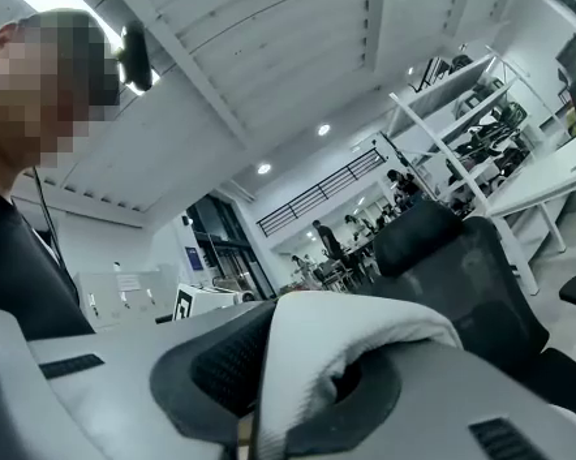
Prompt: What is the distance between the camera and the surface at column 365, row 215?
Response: About 4.593 metres.

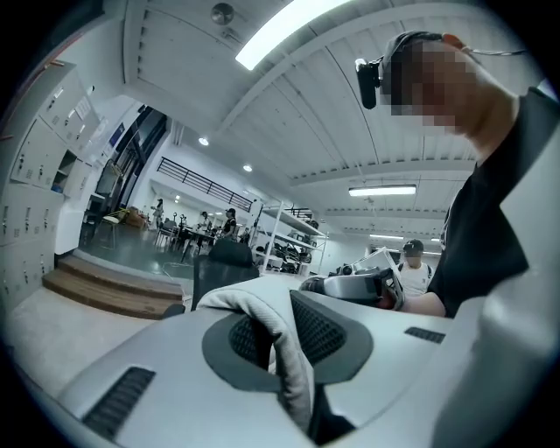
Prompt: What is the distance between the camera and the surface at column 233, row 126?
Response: About 1.900 metres.

